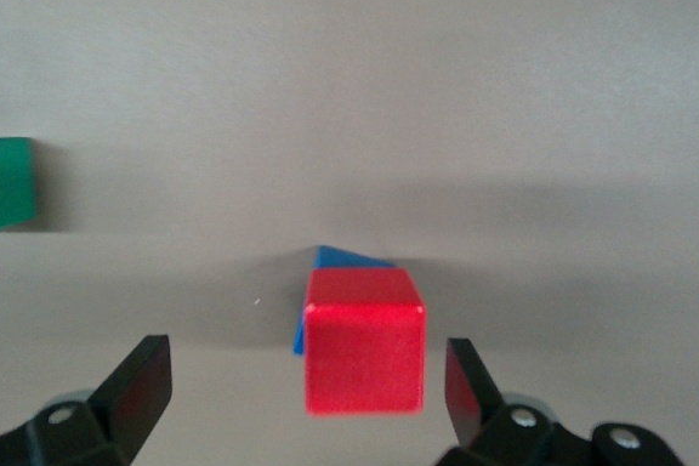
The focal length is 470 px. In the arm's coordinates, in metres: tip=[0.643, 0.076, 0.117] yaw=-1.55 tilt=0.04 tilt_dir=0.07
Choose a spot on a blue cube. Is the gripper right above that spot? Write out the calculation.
Blue cube: at (337, 256)
Going straight down, the gripper lands at: (316, 323)
Gap right in the image ≈ 0.008 m
Gap up in the image ≈ 0.004 m
Image right, in the arm's axes = (cos(yaw), sin(yaw)) = (cos(-1.55), sin(-1.55)) = (0.021, -1.000)
Image up, in the arm's axes = (-sin(yaw), cos(yaw)) = (1.000, 0.021)
Move = gap right · image right + gap up · image up = 0.008 · (0.021, -1.000) + 0.004 · (1.000, 0.021) = (0.004, -0.008) m
New position = tip + move = (0.643, 0.076) + (0.004, -0.008) = (0.647, 0.068) m
Length of the move = √(0.004² + (-0.008)²) = 0.009 m
Lined up (within 0.02 m)? 0.009 < 0.02, so yes
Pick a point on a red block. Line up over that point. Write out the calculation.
Red block: at (363, 357)
Going straight down, the gripper lands at: (316, 323)
Gap right in the image ≈ 0.019 m
Gap up in the image ≈ -0.014 m
Image right, in the arm's axes = (cos(yaw), sin(yaw)) = (cos(-1.55), sin(-1.55)) = (0.021, -1.000)
Image up, in the arm's axes = (-sin(yaw), cos(yaw)) = (1.000, 0.021)
Move = gap right · image right + gap up · image up = 0.019 · (0.021, -1.000) + (-0.014) · (1.000, 0.021) = (-0.014, -0.019) m
New position = tip + move = (0.643, 0.076) + (-0.014, -0.019) = (0.629, 0.057) m
Length of the move = √((-0.014)² + (-0.019)²) = 0.024 m
Lined up to begin with (within 0.02 m)? 0.024 ≥ 0.02, so no
